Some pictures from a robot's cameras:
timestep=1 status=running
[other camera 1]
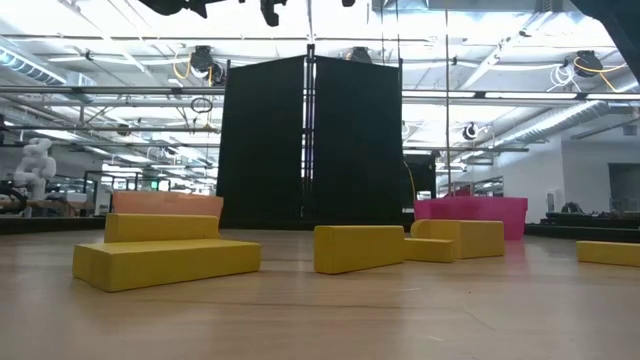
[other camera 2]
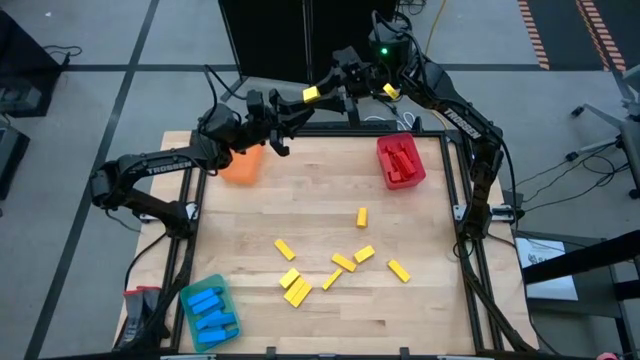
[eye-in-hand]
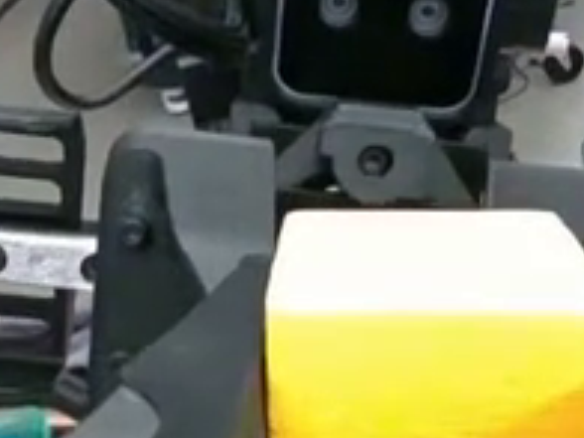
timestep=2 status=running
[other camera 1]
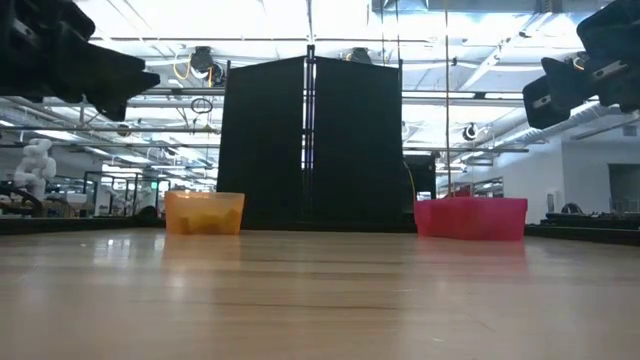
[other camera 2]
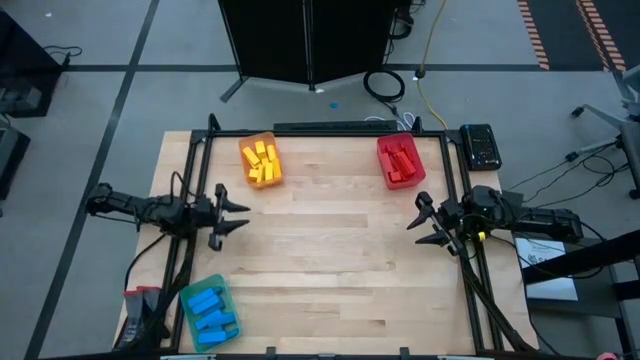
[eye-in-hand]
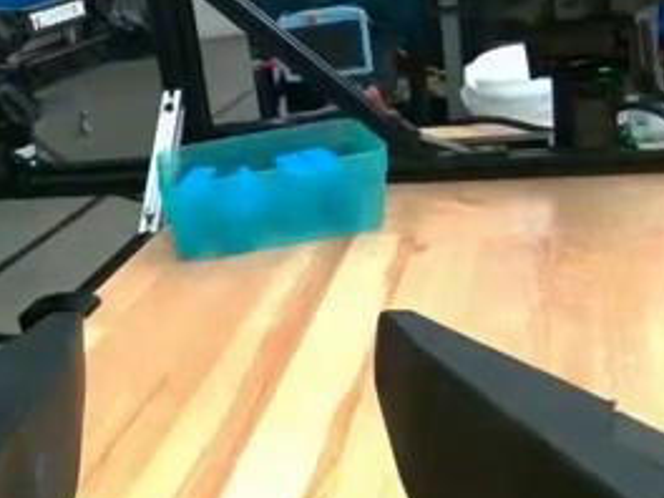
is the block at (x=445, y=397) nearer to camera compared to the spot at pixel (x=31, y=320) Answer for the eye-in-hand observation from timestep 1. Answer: yep
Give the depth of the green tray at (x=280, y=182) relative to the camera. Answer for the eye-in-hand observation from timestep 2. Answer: 657mm
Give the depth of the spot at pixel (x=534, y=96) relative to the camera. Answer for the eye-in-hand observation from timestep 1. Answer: 2681mm
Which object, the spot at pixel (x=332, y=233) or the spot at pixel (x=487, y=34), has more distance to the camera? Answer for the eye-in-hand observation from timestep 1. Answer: the spot at pixel (x=487, y=34)
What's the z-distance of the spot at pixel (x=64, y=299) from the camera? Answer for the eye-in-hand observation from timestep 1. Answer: 202mm
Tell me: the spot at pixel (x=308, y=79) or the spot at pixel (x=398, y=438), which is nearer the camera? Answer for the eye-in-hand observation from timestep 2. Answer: the spot at pixel (x=398, y=438)
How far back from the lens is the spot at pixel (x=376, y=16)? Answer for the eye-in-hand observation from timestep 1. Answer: 198mm
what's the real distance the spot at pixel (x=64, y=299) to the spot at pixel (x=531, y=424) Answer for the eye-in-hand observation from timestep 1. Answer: 131mm
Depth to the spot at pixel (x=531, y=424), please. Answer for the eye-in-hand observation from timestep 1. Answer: 90mm
